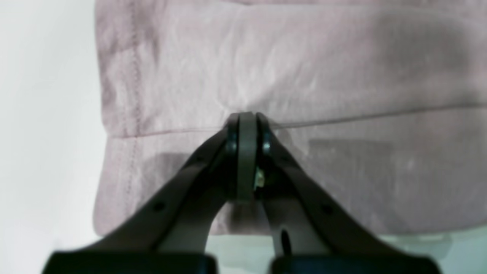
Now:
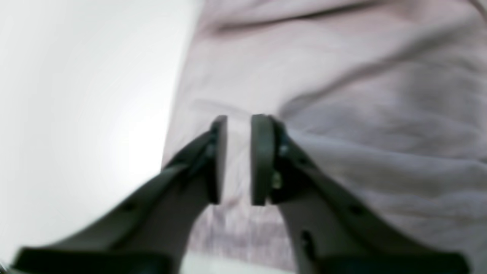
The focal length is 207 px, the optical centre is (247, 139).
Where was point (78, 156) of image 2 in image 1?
out of view
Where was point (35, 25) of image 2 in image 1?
out of view
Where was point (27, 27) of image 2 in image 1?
out of view
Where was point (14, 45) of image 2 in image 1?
out of view
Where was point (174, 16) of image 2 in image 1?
out of view
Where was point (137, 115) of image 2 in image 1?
out of view
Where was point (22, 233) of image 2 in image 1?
out of view
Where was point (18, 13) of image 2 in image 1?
out of view
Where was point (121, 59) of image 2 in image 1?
out of view
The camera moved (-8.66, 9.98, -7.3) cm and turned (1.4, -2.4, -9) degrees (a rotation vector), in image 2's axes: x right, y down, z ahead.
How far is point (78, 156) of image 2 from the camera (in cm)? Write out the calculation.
In image 1: out of view, so can't triangulate
Depth by eye ≈ 23.1 cm
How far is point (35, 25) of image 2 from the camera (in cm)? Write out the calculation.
In image 1: out of view, so can't triangulate
Depth by eye ≈ 20.9 cm
